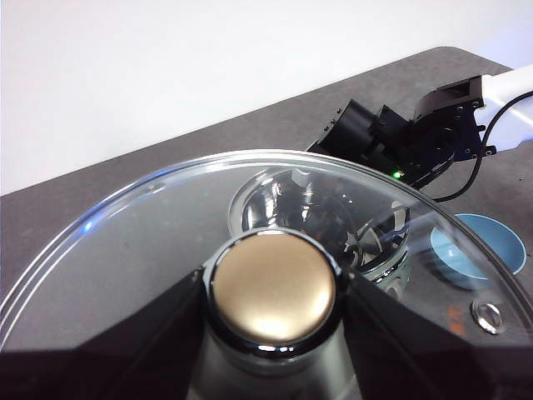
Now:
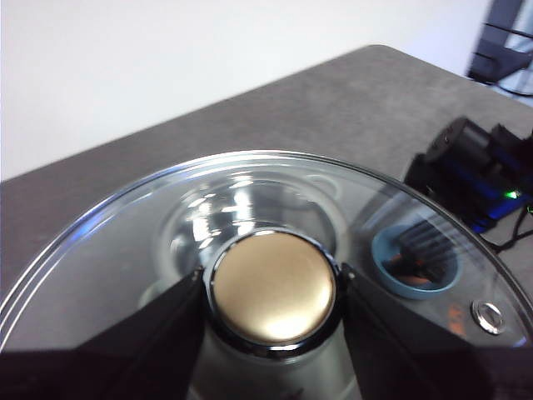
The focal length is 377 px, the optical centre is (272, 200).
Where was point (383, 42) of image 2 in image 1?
[451, 44]
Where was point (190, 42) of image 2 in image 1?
[263, 43]
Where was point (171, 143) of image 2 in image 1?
[241, 136]
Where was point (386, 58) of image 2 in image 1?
[455, 59]
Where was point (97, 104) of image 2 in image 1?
[179, 99]
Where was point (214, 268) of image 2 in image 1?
moved
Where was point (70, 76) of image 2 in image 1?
[159, 72]
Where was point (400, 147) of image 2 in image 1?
hidden
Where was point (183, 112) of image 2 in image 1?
[253, 109]
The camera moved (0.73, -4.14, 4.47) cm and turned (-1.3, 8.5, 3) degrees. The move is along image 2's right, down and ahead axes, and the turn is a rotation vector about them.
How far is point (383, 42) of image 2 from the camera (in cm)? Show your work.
Same point in image 1: (451, 44)
Lens distortion: small
Without the rotation = (451, 44) rotated by (1.3, -8.5, -3) degrees = (380, 35)
Parallax in y = 35 - 42 = -7 px, too small to triangulate
Depth ~ 117.9 cm
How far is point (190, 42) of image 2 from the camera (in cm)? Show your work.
Same point in image 1: (263, 43)
Lens distortion: small
Without the rotation = (263, 43) rotated by (1.3, -8.5, -3) degrees = (197, 32)
Parallax in y = 32 - 42 = -10 px
Pixels from centre = 32 - 200 = -168 px
Depth = (focal length * move down - pixels from centre * move ahead) / parallax = (377 * (-4.14) - (-168) * 4.47) / (-10) = (-1560.78 - (-750.96)) / (-10) = -809.82 / (-10) = 81.0 cm
